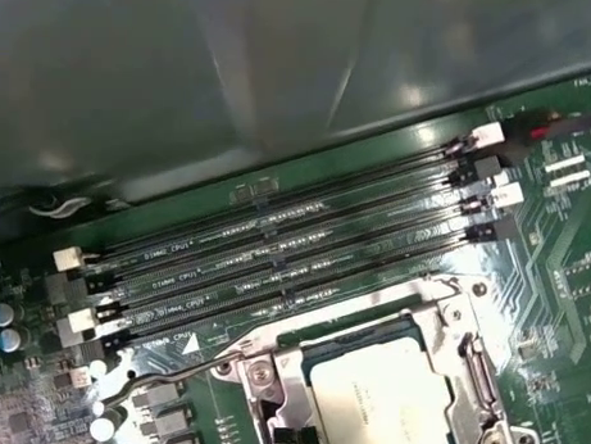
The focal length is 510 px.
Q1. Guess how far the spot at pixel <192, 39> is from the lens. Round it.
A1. 8 cm or so.

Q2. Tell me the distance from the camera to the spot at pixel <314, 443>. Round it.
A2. 14 cm, roughly.

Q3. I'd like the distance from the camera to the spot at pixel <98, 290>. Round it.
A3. About 17 cm.

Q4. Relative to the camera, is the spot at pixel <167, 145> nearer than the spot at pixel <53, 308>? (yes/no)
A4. yes

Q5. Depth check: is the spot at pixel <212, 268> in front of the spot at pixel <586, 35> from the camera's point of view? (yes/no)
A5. no

